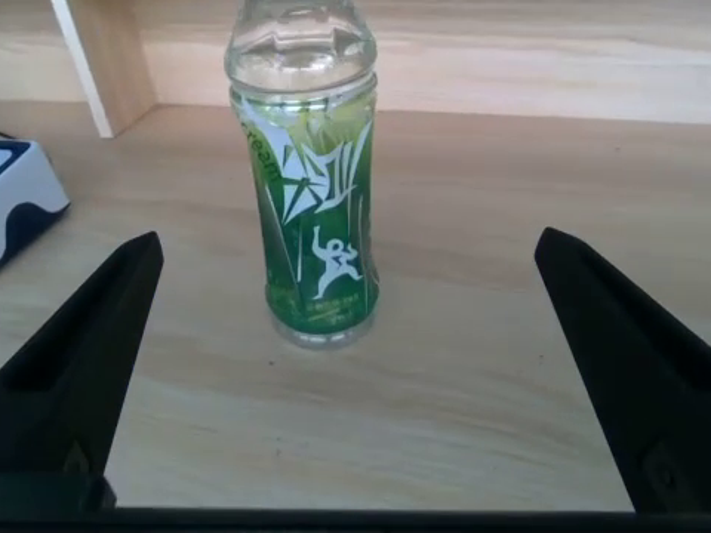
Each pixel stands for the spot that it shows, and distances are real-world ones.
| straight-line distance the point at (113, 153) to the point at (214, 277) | 26.5 centimeters |
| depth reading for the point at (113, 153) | 50.4 centimeters |
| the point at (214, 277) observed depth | 34.0 centimeters |
